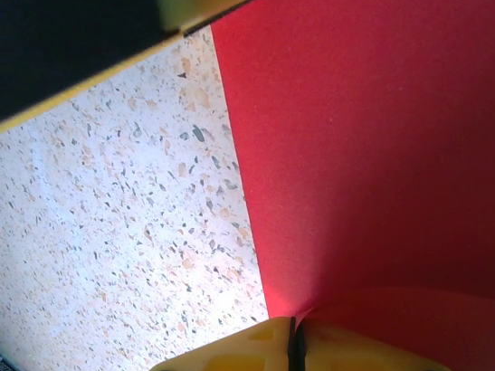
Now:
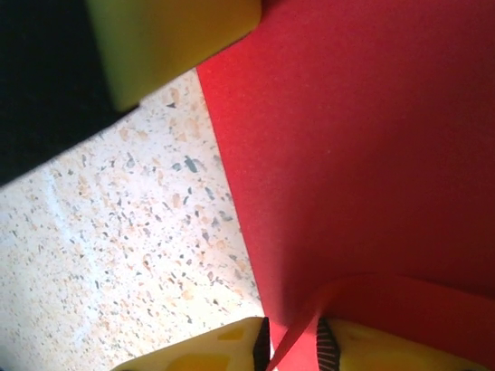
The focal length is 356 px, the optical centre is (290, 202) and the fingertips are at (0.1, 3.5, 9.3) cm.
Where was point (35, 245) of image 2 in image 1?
[32, 217]
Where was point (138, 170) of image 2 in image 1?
[144, 139]
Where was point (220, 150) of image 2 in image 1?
[229, 118]
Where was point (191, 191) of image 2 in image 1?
[197, 160]
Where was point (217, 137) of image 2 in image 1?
[227, 107]
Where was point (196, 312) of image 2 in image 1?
[196, 280]
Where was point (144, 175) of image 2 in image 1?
[150, 145]
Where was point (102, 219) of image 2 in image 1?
[105, 189]
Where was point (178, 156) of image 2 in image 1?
[186, 126]
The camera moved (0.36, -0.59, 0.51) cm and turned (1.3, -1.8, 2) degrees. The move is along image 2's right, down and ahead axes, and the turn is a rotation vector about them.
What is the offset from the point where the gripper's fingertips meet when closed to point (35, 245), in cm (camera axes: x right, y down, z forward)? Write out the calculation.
Same point in image 1: (32, 217)
Lens distortion: small
Without the rotation = (32, 217) rotated by (-1.3, 1.8, -2) degrees = (49, 233)
Disparity in x = 49 - 35 = 14 px
Pixels from centre = 49 - 290 = -241 px
Depth = (focal length * move right - pixels from centre * move ahead) / disparity = (356 * 0.36 - (-241) * 0.51) / 14 = (128.16 - (-122.91)) / 14 = 251.07 / 14 = 17.9 cm
Right of the camera ≈ -13.0 cm
Down from the camera ≈ 2.2 cm
From the fingertips = (right, down, depth) - fingertips = (-13.0, 2.2, 17.9) - (0.1, 3.5, 9.3) = (-13.1, -1.3, 8.6) cm
Between the fingers? no
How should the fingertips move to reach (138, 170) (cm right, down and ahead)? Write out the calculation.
Same point in image 1: (144, 139)
Lens distortion: small
Without the rotation = (144, 139) rotated by (-1.3, 1.8, -2) degrees = (155, 153)
Disparity in x = 155 - 138 = 17 px
Pixels from centre = 155 - 290 = -135 px
Depth = (focal length * move right - pixels from centre * move ahead) / disparity = (356 * 0.36 - (-135) * 0.51) / 17 = (128.16 - (-68.85)) / 17 = 197.01 / 17 = 11.6 cm
Right of the camera = (x - centre x) * depth / focal length = (138 - 290) * 11.6 / 356 = -5.0 cm
Down from the camera = (y - centre y) * depth / focal length = (170 - 202) * 11.6 / 356 = -1.0 cm
From the fingertips = (right, down, depth) - fingertips = (-5.0, -1.0, 11.6) - (0.1, 3.5, 9.3) = (-5.1, -4.5, 2.3) cm
Between the fingers? no
